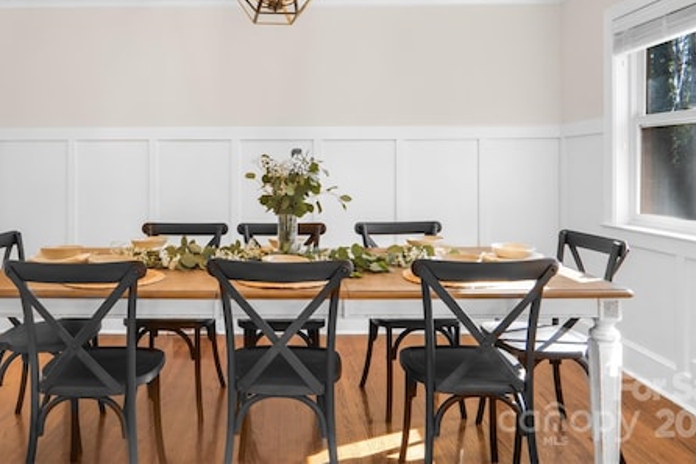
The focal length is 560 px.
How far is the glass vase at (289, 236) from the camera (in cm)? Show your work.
Edges: (288, 214), (286, 253)
Actual size: about 17.0 cm
Apparent size = sqrt((288 - 286)^2 + (253 - 214)^2) = 39 px
Distance from the camera = focal length * actual size / apparent size = 560 * 17.0 / 39 = 244.1 cm
